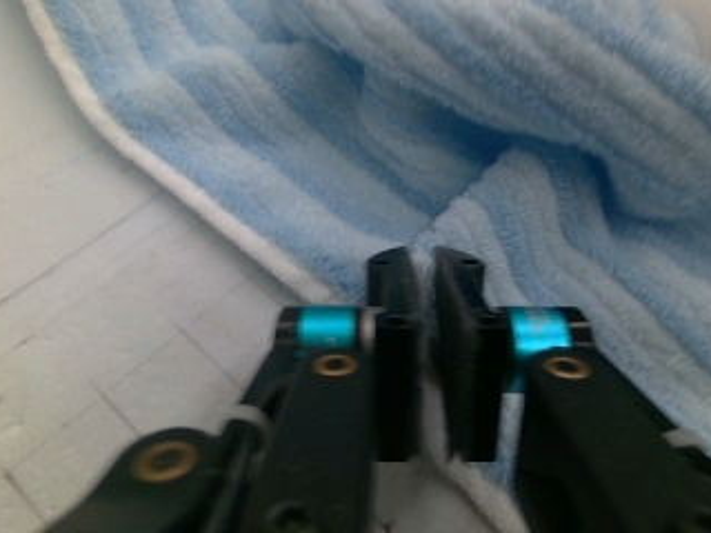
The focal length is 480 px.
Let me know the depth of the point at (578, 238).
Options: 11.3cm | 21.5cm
11.3cm
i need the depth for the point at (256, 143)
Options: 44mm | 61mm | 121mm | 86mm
121mm
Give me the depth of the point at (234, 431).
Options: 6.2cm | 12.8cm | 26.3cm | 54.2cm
6.2cm
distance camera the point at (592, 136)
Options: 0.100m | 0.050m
0.100m
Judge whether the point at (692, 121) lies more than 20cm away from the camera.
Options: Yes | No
No
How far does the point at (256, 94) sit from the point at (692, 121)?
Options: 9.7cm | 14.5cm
9.7cm
